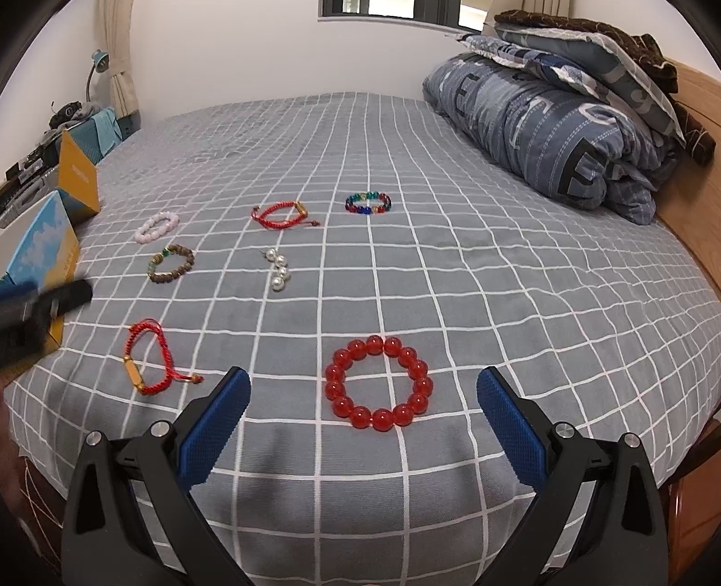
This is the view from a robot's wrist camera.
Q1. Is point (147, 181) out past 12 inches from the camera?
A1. Yes

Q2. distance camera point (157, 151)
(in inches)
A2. Estimated at 27.3 inches.

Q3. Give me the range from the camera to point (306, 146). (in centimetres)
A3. It's 61.6 centimetres away.

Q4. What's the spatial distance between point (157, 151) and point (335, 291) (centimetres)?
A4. I get 96.3 centimetres.

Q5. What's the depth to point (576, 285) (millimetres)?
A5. I'd estimate 250 millimetres.

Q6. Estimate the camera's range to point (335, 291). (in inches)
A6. It's 9.6 inches away.

